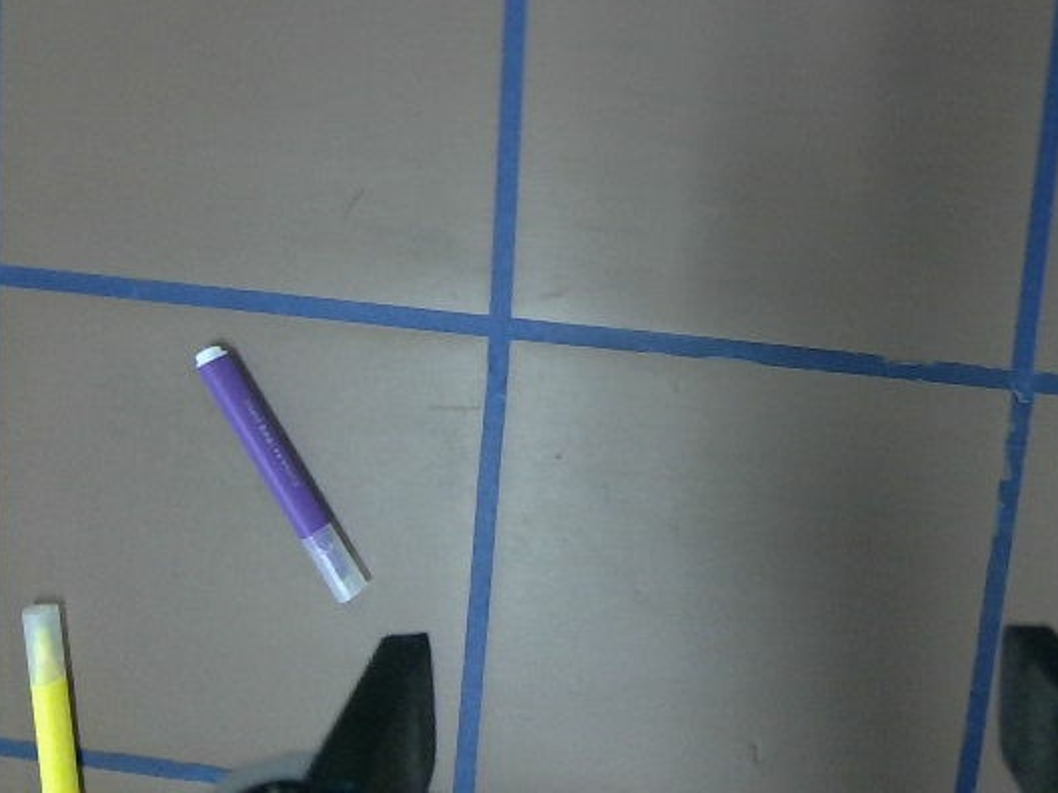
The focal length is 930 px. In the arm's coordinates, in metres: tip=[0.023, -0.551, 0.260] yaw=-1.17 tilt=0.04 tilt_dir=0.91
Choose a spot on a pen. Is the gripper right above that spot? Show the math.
Pen: pixel (239, 397)
Going straight down, the gripper lands at: (681, 394)
Error right in the picture ≈ -0.203 m
Error up in the picture ≈ 0.002 m
Picture right, in the arm's axes = (cos(yaw), sin(yaw)) = (cos(-1.17), sin(-1.17)) = (0.390, -0.921)
Picture up, in the arm's axes = (-sin(yaw), cos(yaw)) = (0.921, 0.390)
Move = error right · picture right + error up · picture up = -0.203 · (0.390, -0.921) + 0.002 · (0.921, 0.390) = (-0.077, 0.188) m
Target = tip + move = (0.023, -0.551) + (-0.077, 0.188) = (-0.054, -0.363) m
Length of the move = √((-0.077)² + 0.188²) = 0.203 m
Lined up (within 0.02 m)? 0.203 ≥ 0.02, so no
